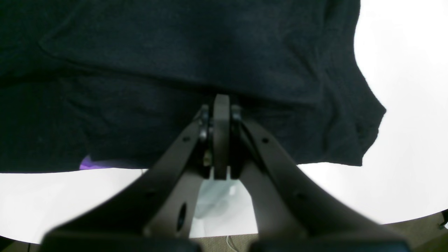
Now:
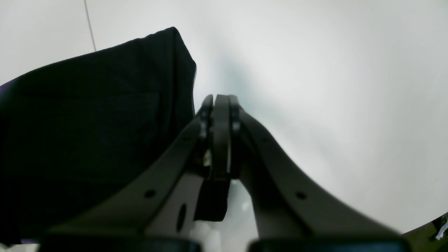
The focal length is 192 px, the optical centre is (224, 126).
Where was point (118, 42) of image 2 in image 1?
out of view
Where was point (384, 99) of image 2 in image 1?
out of view
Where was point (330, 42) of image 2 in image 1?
out of view
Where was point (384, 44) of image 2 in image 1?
out of view
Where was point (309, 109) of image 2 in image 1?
[389, 46]
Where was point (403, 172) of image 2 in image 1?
out of view
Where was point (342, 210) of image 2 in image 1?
on the gripper
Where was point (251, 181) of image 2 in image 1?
on the gripper
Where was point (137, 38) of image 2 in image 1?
out of view
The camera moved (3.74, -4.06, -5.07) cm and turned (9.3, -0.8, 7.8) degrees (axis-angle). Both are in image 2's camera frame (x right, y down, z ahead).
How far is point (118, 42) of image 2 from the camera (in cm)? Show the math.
Same point in image 1: out of view, so can't triangulate
Depth by eye ≈ 21.5 cm
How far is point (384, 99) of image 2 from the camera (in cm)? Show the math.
Same point in image 1: out of view, so can't triangulate
Depth by eye ≈ 22.6 cm
